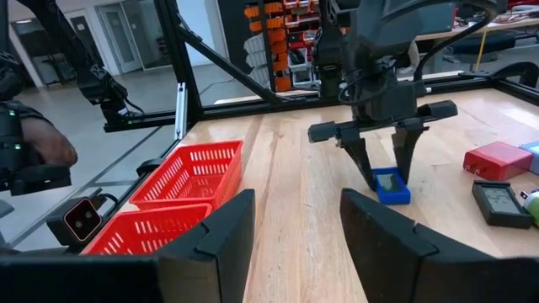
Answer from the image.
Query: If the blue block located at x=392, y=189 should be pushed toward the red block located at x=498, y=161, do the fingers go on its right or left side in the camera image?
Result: Left.
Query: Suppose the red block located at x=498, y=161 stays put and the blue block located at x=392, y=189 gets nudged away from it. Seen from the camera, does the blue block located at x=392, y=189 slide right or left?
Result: Left.
